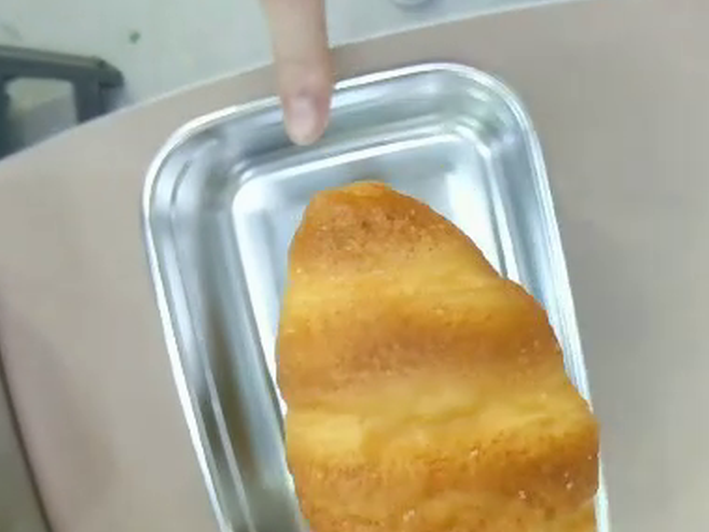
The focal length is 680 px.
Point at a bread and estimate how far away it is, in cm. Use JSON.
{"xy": [433, 454], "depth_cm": 10.4}
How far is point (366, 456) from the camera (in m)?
0.10
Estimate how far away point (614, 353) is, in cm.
25.9
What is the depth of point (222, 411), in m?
0.24
